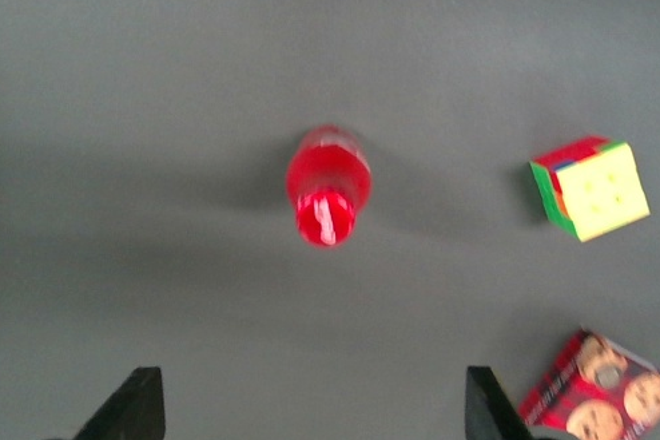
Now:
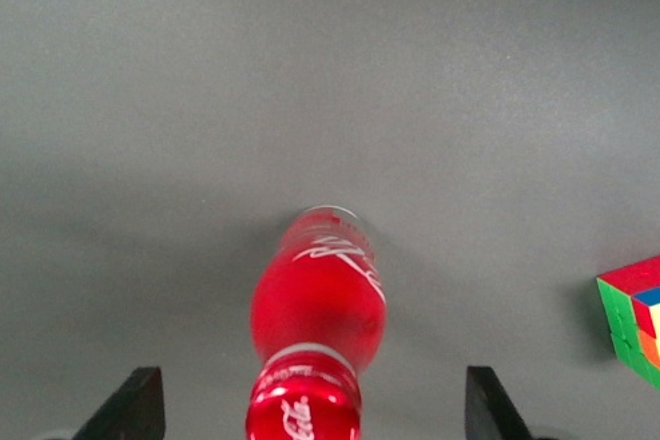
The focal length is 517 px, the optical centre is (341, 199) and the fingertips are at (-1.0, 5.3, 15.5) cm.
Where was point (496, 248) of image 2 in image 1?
[454, 144]
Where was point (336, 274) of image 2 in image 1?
[337, 154]
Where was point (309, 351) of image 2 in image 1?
[324, 184]
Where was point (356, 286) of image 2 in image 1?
[351, 162]
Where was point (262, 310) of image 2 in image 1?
[293, 179]
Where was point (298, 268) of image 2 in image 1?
[313, 153]
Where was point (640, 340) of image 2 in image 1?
[556, 200]
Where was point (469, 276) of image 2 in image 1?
[436, 166]
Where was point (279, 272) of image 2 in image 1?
[301, 158]
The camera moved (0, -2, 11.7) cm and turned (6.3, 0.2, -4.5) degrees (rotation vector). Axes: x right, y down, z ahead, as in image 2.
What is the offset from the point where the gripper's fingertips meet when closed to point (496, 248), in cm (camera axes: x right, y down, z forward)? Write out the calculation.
Match in image 1: (454, 144)
Lens distortion: small
Without the rotation = (454, 144) rotated by (-6.3, -0.2, 4.5) degrees = (453, 210)
Parallax in x = 453 - 496 = -43 px
Pixels from centre = 453 - 341 = 112 px
Depth = (focal length × move right - pixels from centre × move ahead) / parallax = (517 × 0 - 112 × 11.7) / (-43) = (0 - 1310.4) / (-43) = -1310.4 / (-43) = 30.5 cm
Right of the camera = (x - centre x) × depth / focal length = (496 - 341) × 30.5 / 517 = 9.1 cm
Down from the camera = (y - centre y) × depth / focal length = (248 - 199) × 30.5 / 517 = 2.9 cm
Offset = (right, down, depth) - fingertips = (9.1, 2.9, 30.5) - (-1.0, 5.3, 15.5) = (10.1, -2.4, 15.0) cm
Would the fingertips close on that exact spot? no
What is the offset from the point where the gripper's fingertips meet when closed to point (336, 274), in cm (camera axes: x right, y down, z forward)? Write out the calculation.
Match in image 1: (337, 154)
Lens distortion: small
Without the rotation = (337, 154) rotated by (-6.3, -0.2, 4.5) degrees = (337, 211)
Parallax in y = 211 - 274 = -63 px
Pixels from centre = 211 - 199 = 12 px
Depth = (focal length × move down - pixels from centre × move ahead) / parallax = (517 × (-2) - 12 × 11.7) / (-63) = (-1034 - 140.4) / (-63) = -1174.4 / (-63) = 18.6 cm
Right of the camera = (x - centre x) × depth / focal length = (336 - 341) × 18.6 / 517 = -0.2 cm
Down from the camera = (y - centre y) × depth / focal length = (274 - 199) × 18.6 / 517 = 2.7 cm
Offset = (right, down, depth) - fingertips = (-0.2, 2.7, 18.6) - (-1.0, 5.3, 15.5) = (0.8, -2.6, 3.1) cm
Would the fingertips close on that exact spot? no
